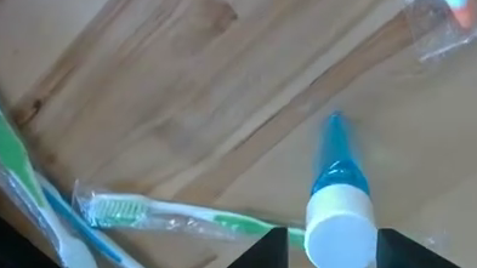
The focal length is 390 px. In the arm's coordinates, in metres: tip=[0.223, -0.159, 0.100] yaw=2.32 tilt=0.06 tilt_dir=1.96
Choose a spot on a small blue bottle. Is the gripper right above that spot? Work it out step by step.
Small blue bottle: at (338, 216)
Where the gripper would land: (329, 247)
Offset right in the picture ~ 0.002 m
Offset up in the picture ~ 0.009 m
Picture right, in the arm's axes = (cos(yaw), sin(yaw)) = (cos(2.32), sin(2.32)) = (-0.681, 0.732)
Picture up, in the arm's axes = (-sin(yaw), cos(yaw)) = (-0.732, -0.681)
Move = offset right * picture right + offset up * picture up = 0.002 * (-0.681, 0.732) + 0.009 * (-0.732, -0.681) = (-0.008, -0.005) m
Target = tip + move = (0.223, -0.159) + (-0.008, -0.005) = (0.215, -0.164) m
Distance to move = sqrt((-0.008)**2 + (-0.005)**2) = 0.009 m
Lined up (within 0.02 m)? 0.009 < 0.02, so yes
